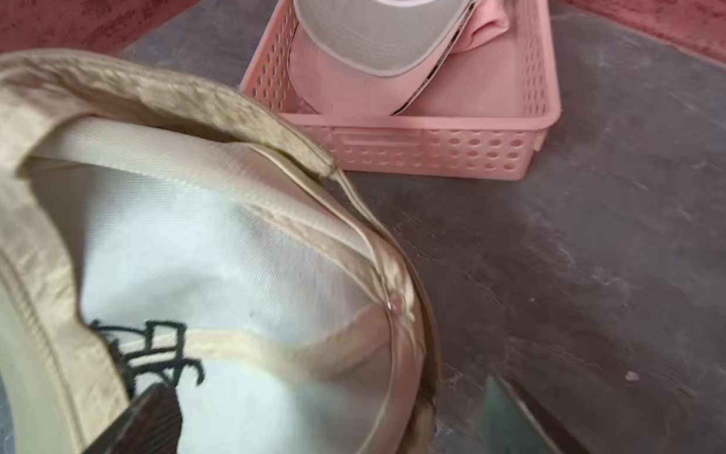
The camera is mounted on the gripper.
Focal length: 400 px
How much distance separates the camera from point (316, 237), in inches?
5.4 inches
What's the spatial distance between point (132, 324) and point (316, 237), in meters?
0.081 meters
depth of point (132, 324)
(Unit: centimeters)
15.0 centimeters
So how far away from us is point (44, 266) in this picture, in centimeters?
13.6 centimeters
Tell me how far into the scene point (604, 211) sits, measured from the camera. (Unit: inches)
13.0 inches
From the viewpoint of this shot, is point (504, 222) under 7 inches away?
no
